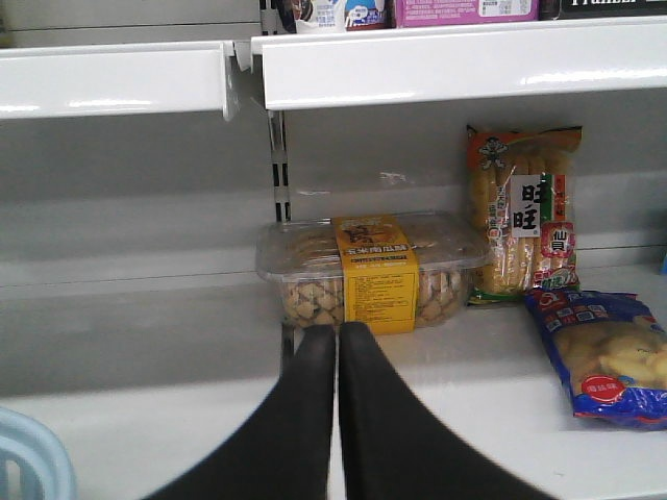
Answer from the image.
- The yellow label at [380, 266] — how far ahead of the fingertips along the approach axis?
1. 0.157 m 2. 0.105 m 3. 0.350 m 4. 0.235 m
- 3. 0.350 m
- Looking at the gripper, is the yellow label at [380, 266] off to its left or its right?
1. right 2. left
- 1. right
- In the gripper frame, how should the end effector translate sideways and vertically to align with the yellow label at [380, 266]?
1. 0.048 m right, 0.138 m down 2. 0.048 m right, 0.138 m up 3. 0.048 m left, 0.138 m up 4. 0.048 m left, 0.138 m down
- 1. 0.048 m right, 0.138 m down
